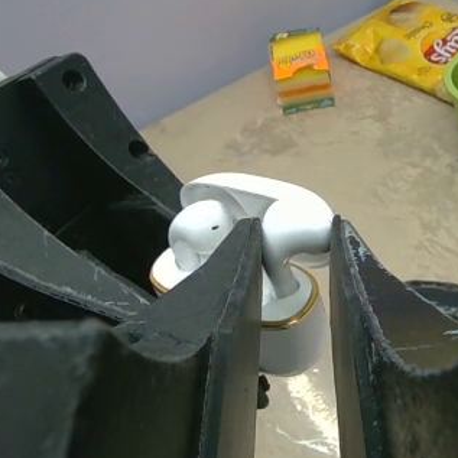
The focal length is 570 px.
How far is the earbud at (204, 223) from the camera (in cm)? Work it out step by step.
True size ≈ 1.9 cm
Edges: (174, 254), (222, 206)
Apparent size = sqrt((222 - 174)^2 + (254 - 206)^2) = 68 px
Depth = focal length * true size / apparent size = 570 * 1.9 / 68 = 15.9 cm
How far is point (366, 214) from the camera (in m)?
0.594
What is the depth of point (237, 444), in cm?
8.2
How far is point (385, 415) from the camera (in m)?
0.051
